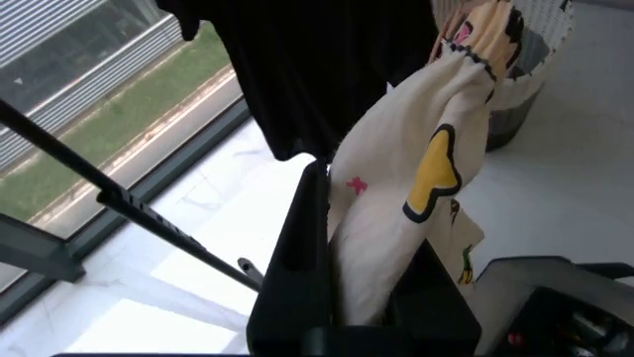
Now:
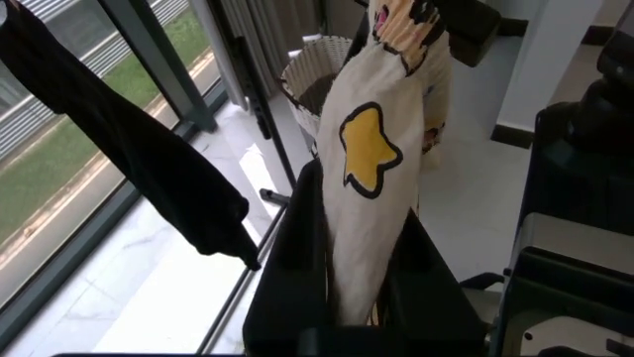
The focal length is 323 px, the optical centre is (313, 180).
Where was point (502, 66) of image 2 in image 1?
out of view
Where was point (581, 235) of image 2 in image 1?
out of view
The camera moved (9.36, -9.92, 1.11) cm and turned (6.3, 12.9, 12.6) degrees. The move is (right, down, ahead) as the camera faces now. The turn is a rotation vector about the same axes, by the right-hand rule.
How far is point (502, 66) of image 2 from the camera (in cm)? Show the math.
In image 1: out of view, so can't triangulate
Depth ≈ 157.8 cm
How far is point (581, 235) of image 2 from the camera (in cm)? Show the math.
In image 1: out of view, so can't triangulate
Depth ≈ 39.8 cm
